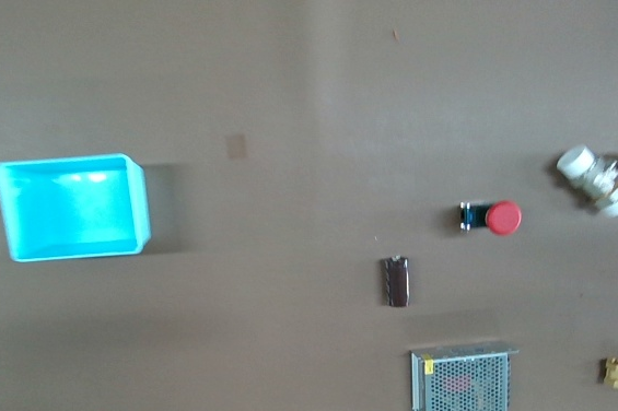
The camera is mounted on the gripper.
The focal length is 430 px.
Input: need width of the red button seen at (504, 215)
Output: I'd put it at 3.8 centimetres.
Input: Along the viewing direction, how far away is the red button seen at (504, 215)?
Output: Looks like 47.9 centimetres.
